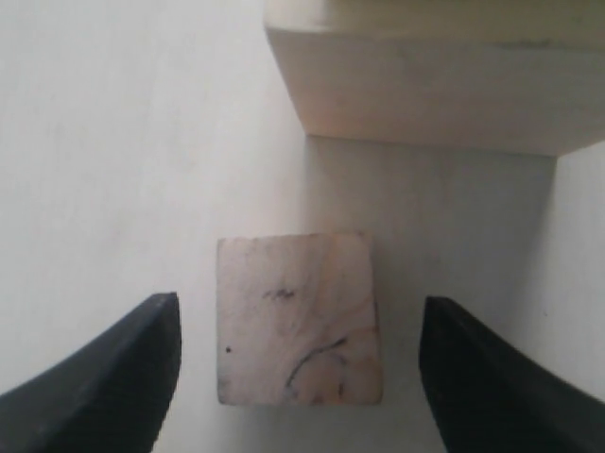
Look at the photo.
**Question:** Check whether the distance from the camera to the spot at x=589, y=90 exceeds 60 mm. (yes/no)
**Answer:** Yes

**Question:** between the spot at x=444, y=254 and the spot at x=102, y=351 which is further from camera
**Answer:** The spot at x=444, y=254

**Question:** Given 60 mm, is the spot at x=110, y=432 nearer the camera than that? (yes/no)
**Answer:** No

**Question:** From the camera, how far is the spot at x=60, y=114? Roughly is fine.
**Answer:** 163 mm

